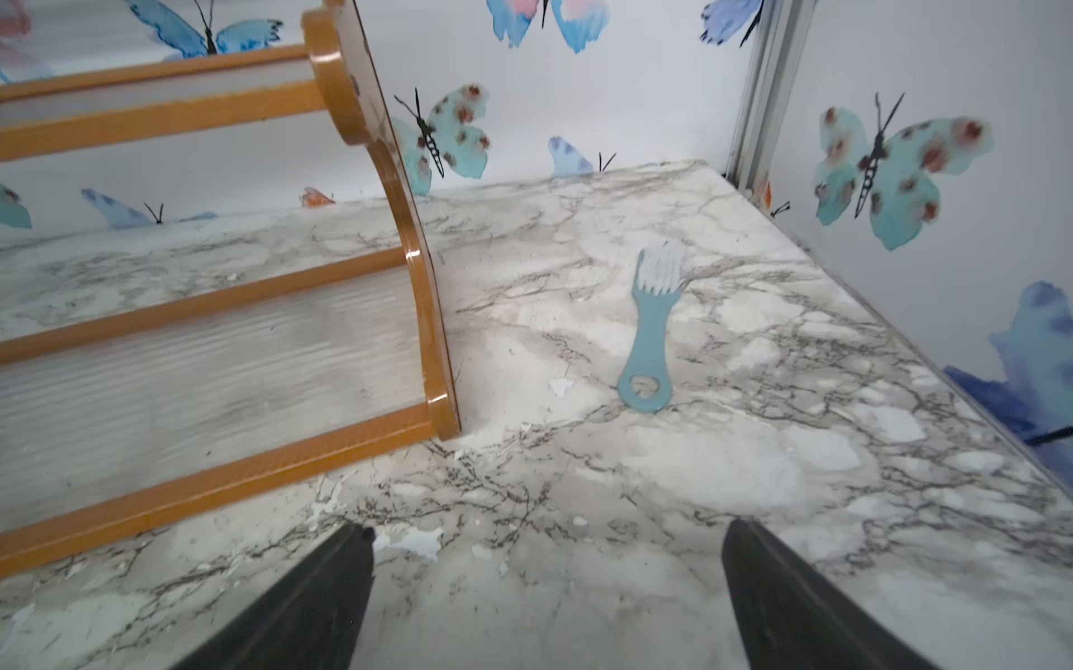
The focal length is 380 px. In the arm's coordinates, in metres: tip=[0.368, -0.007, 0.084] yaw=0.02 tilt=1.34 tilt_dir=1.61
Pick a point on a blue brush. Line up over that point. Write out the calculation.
Blue brush: pixel (657, 280)
Where the gripper would land: (554, 638)
Error right in the picture: about 0.079 m
Error up in the picture: about 0.191 m
Picture right, in the arm's axes = (cos(yaw), sin(yaw)) = (cos(0.02), sin(0.02)) = (1.000, 0.020)
Picture up, in the arm's axes = (-sin(yaw), cos(yaw)) = (-0.020, 1.000)
Move = error right * picture right + error up * picture up = 0.079 * (1.000, 0.020) + 0.191 * (-0.020, 1.000) = (0.075, 0.193) m
Goal = tip + move = (0.368, -0.007) + (0.075, 0.193) = (0.443, 0.186) m
Length of the move = sqrt(0.075^2 + 0.193^2) = 0.207 m
Already lined up (within 0.02 m)? 0.207 >= 0.02, so no
